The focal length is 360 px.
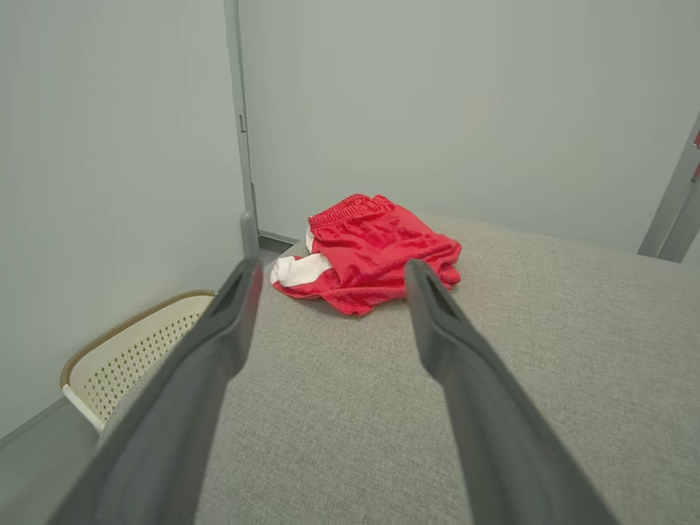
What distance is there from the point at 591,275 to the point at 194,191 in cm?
65.1

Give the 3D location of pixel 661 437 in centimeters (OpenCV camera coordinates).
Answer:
(20.5, 11.5, 24.3)

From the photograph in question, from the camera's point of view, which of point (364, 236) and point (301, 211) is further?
point (301, 211)

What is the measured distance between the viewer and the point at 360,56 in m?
0.772

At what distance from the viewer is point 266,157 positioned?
0.989 meters

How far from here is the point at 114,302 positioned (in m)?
0.595

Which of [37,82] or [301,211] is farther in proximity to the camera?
[301,211]

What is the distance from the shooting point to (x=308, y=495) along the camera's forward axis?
21.7cm

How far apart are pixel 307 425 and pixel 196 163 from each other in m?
0.578

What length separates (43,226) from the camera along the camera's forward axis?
0.461m

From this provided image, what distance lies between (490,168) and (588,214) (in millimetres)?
211

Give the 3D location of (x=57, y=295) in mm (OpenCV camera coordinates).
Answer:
(-448, 52, 505)

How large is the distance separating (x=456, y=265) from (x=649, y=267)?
0.763 ft

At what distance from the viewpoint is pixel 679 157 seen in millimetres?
645

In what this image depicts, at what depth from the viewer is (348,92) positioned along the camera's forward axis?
32.17 inches

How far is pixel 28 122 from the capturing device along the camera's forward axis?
40.8 centimetres

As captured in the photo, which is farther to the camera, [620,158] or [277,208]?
[277,208]

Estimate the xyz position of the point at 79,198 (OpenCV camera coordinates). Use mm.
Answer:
(-405, -96, 494)

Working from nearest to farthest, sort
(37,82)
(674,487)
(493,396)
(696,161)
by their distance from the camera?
(493,396), (674,487), (37,82), (696,161)

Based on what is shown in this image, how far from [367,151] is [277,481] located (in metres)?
0.769

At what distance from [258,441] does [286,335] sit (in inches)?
3.74

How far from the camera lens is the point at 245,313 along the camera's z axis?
0.085 m

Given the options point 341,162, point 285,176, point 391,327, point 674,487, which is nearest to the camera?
point 674,487
